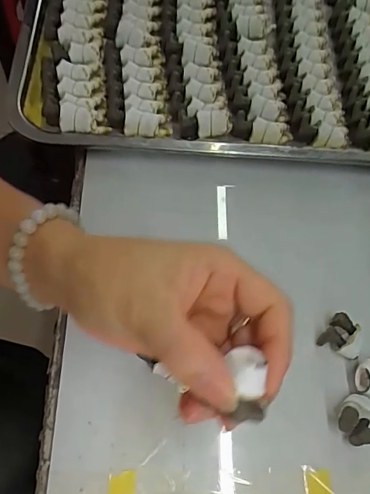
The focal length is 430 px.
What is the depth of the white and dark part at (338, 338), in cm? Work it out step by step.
Opposite edges: (316, 337), (358, 356)
Physical size ≈ 3.1 cm
Size in the image = sqrt((358 - 316)^2 + (356 - 337)^2) = 46 px
Distance = focal length * physical size / size in the image = 430 * 3.1 / 46 = 29.0 cm
